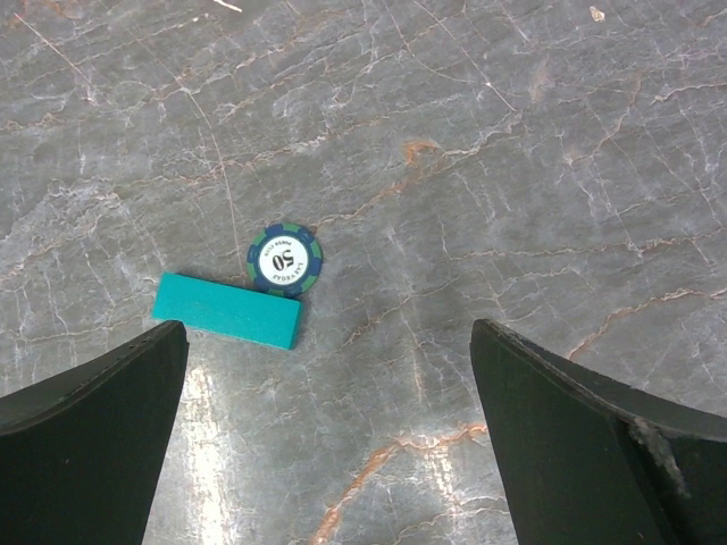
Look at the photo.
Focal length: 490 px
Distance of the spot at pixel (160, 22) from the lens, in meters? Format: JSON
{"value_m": 0.285}

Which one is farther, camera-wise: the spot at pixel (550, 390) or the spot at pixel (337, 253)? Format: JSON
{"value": "spot at pixel (337, 253)"}

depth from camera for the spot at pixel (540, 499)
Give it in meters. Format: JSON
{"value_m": 0.105}

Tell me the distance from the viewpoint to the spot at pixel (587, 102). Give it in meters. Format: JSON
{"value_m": 0.269}

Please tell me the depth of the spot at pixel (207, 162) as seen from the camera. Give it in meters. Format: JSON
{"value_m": 0.271}

